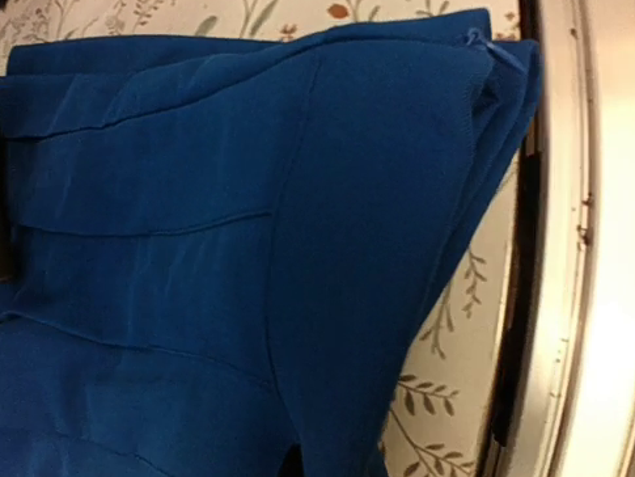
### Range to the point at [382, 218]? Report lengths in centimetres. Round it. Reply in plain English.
The depth at the point at [382, 218] is 14 centimetres.

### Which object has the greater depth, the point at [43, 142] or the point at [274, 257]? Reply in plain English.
Measured from the camera, the farther of the point at [43, 142] and the point at [274, 257] is the point at [43, 142].

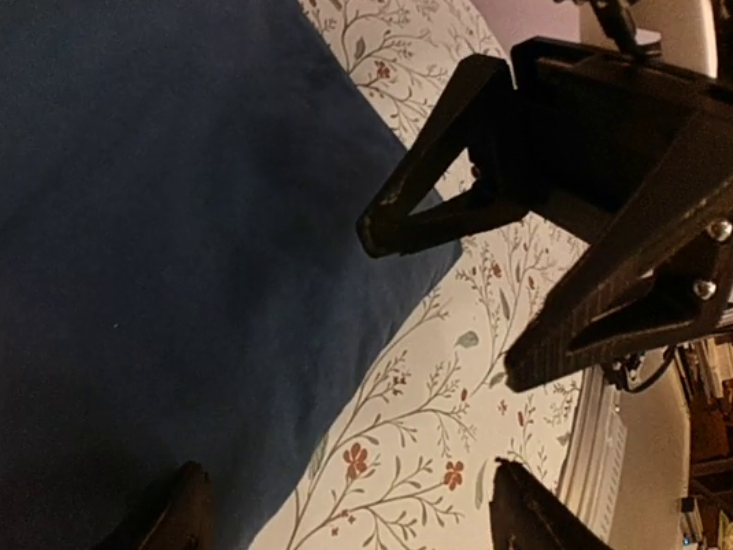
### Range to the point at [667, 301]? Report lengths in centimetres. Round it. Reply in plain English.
The depth at the point at [667, 301] is 12 centimetres.

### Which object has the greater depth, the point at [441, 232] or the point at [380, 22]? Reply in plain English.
Measured from the camera, the farther of the point at [441, 232] and the point at [380, 22] is the point at [380, 22].

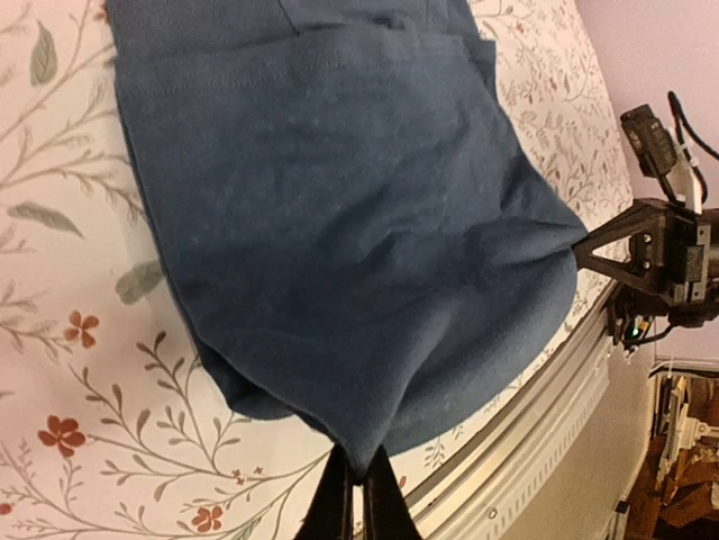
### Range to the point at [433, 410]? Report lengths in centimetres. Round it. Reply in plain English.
The depth at the point at [433, 410] is 16 centimetres.

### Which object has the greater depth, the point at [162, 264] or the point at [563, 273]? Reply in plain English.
Measured from the camera, the farther of the point at [162, 264] and the point at [563, 273] is the point at [563, 273].

